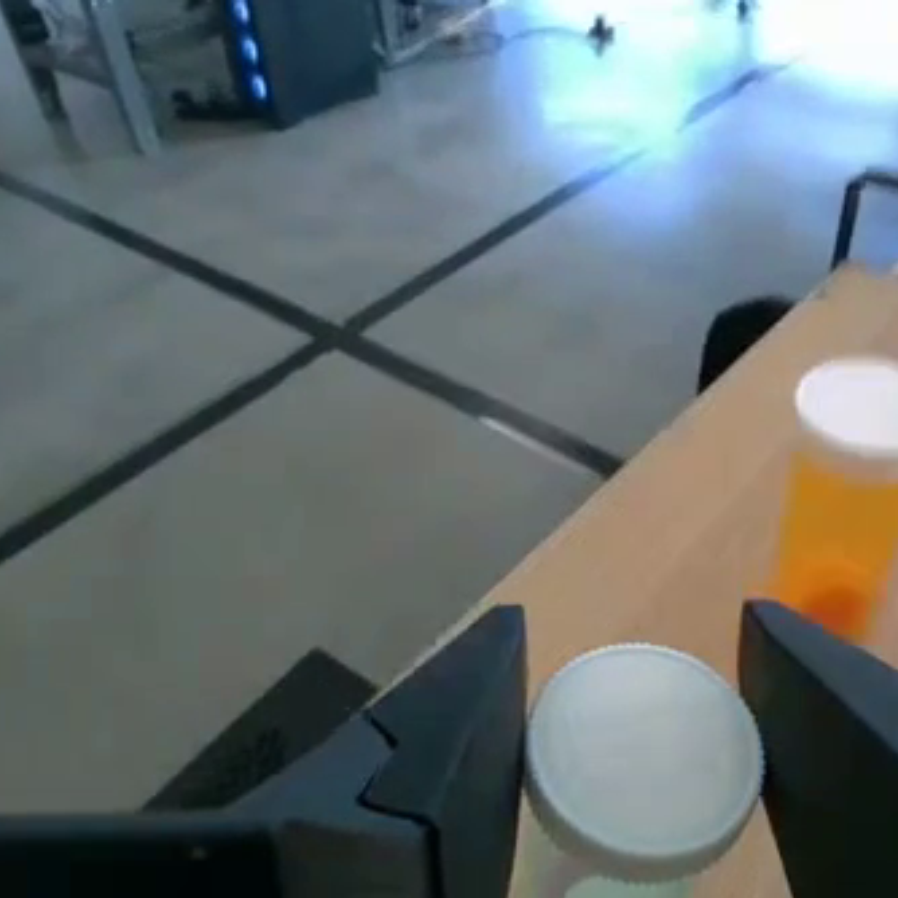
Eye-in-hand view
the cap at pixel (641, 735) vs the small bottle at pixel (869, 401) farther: small bottle
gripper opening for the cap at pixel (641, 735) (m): 0.025
